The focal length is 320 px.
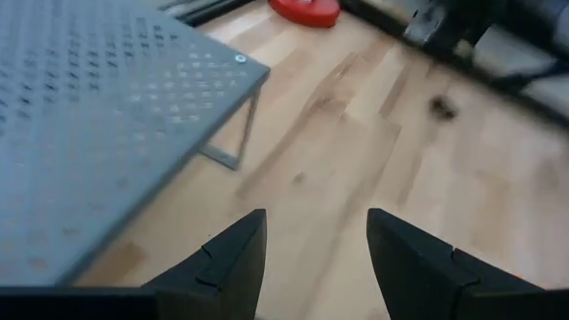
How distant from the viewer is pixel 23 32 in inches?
8.37

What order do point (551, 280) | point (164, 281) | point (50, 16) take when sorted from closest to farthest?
1. point (164, 281)
2. point (50, 16)
3. point (551, 280)

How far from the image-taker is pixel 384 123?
482 millimetres

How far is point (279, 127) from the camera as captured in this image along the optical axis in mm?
417

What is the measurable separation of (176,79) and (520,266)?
1.434ft

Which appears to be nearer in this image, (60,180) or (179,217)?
(60,180)

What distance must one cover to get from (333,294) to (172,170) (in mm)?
201

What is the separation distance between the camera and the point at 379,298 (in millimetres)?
305

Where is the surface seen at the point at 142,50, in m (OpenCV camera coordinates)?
(-0.104, -0.080, 0.233)

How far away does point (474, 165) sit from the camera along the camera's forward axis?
47.6 cm

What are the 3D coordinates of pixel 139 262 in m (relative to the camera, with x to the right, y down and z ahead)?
(-0.124, 0.088, 0.270)

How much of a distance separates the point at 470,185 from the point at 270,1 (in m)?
0.49

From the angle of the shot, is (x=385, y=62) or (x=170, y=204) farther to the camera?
(x=385, y=62)

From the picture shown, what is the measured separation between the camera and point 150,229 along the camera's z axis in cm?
29.0

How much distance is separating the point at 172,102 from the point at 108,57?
0.06 m

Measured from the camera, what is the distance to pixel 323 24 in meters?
0.62

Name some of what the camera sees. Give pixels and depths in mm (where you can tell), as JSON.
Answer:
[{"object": "small black ring", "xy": [444, 105]}, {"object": "grey perforated shelf", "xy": [93, 113], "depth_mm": 187}]

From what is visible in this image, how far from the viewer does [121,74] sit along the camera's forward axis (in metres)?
0.21
